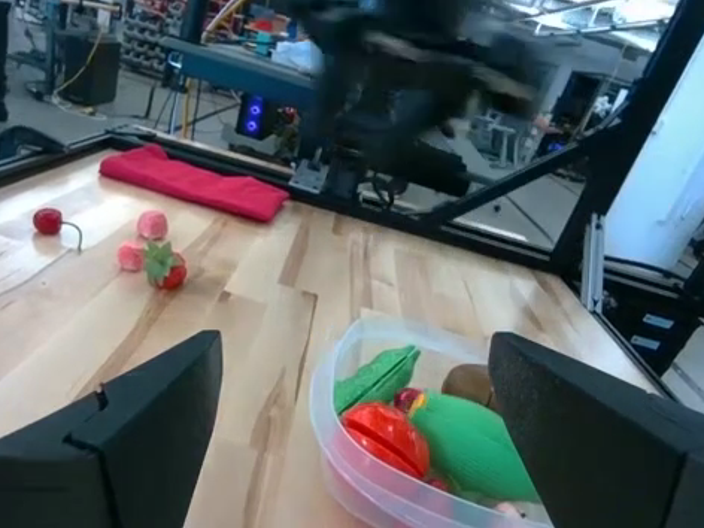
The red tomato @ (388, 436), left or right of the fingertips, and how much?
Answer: right 3.0cm
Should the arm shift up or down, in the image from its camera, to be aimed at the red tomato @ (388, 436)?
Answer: down
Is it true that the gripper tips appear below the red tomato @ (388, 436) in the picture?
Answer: no
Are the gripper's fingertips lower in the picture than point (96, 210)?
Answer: yes
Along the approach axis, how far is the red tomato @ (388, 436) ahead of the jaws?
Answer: about 11.9cm
